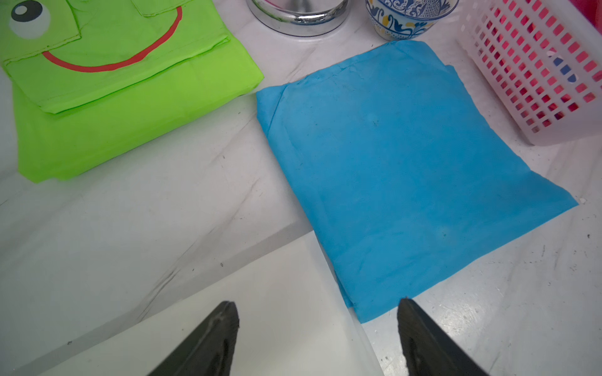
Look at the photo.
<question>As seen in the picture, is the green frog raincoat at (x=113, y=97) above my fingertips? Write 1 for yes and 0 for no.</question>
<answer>1</answer>
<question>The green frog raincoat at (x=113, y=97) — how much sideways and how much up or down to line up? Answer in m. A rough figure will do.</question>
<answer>left 0.18 meters, then up 0.07 meters</answer>
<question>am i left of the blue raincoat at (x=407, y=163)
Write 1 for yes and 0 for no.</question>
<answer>1</answer>
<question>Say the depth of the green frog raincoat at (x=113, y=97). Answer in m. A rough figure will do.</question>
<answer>0.20 meters</answer>
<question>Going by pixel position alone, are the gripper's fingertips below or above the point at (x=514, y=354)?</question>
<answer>above</answer>
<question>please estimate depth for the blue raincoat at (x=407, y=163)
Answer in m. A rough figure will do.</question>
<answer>0.21 meters</answer>
